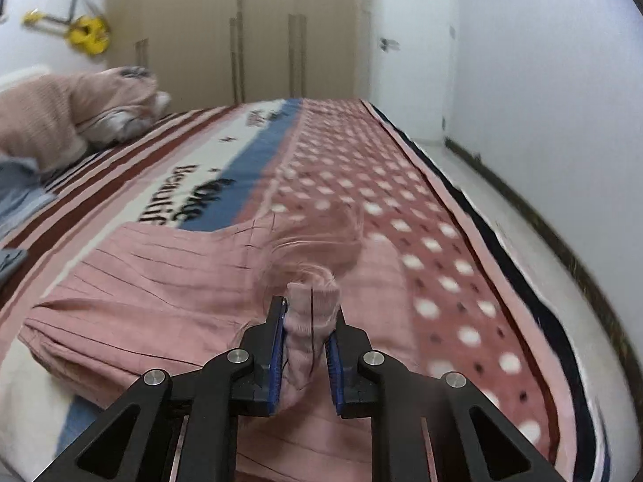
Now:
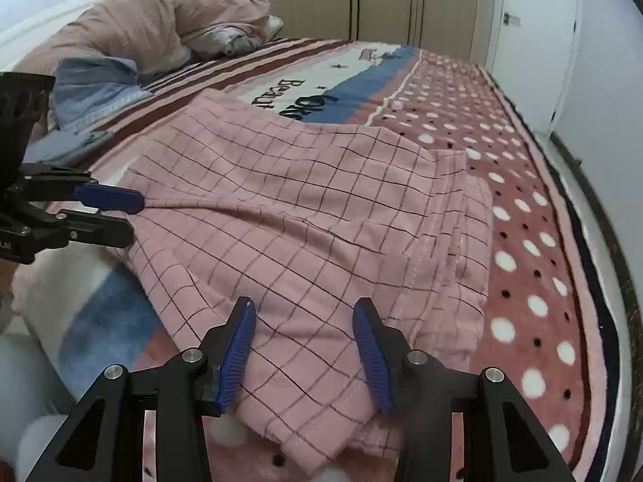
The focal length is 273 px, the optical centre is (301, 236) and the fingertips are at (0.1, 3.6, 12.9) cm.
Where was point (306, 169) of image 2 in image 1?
[217, 275]
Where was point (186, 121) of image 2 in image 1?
[106, 244]
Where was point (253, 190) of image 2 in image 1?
[175, 305]
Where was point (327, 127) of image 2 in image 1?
[228, 230]
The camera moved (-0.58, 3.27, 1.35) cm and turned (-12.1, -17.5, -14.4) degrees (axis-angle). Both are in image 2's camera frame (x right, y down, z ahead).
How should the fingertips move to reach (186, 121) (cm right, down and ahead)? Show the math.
Match in image 1: (106, 244)
Lens distortion: too large to triangulate
Depth by eye: about 20.9 cm
Right of the camera: about -10.1 cm
Down from the camera: about -10.1 cm
From the fingertips = (right, down, depth) - fingertips = (-10.1, -10.1, 20.9) - (0.1, 3.6, 12.9) = (-10.2, -13.7, 8.0) cm
If I closed now, would that point be between the fingertips? no
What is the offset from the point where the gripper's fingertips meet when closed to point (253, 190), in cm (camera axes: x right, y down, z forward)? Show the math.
Match in image 1: (175, 305)
Lens distortion: too large to triangulate
Depth by eye: about 18.5 cm
Right of the camera = (x - centre x) * depth / focal length = (253 - 301) * 18.5 / 273 = -3.3 cm
Down from the camera = (y - centre y) * depth / focal length = (190 - 236) * 18.5 / 273 = -3.1 cm
From the fingertips = (right, down, depth) - fingertips = (-3.3, -3.1, 18.5) - (0.1, 3.6, 12.9) = (-3.4, -6.7, 5.6) cm
If I closed now, would that point be between the fingertips? no
